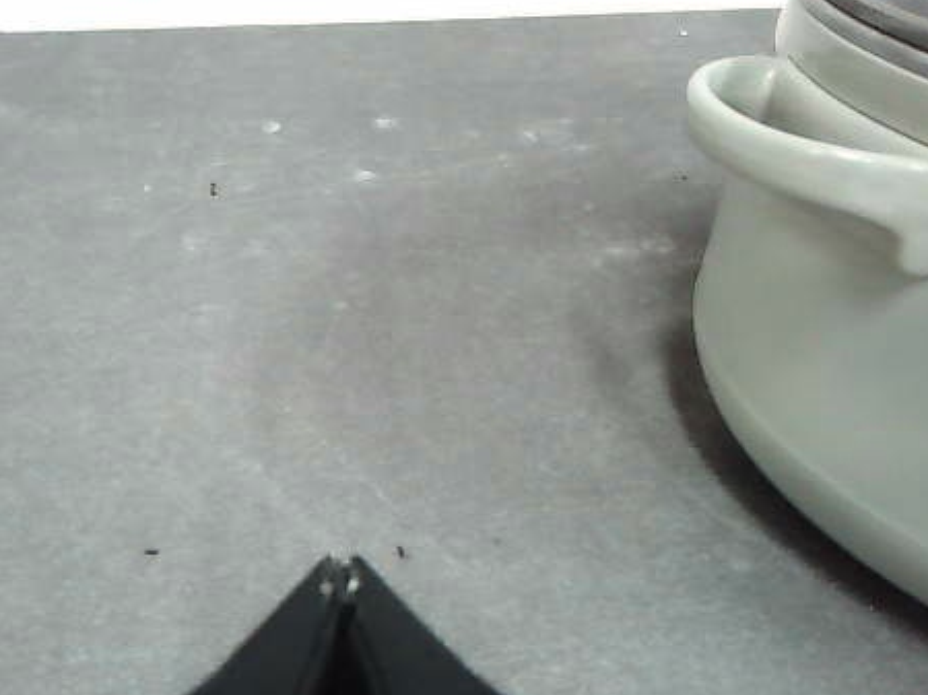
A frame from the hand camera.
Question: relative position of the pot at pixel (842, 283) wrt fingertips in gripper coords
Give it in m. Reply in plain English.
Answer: Approximately 0.116 meters to the right, 0.020 meters up and 0.099 meters forward.

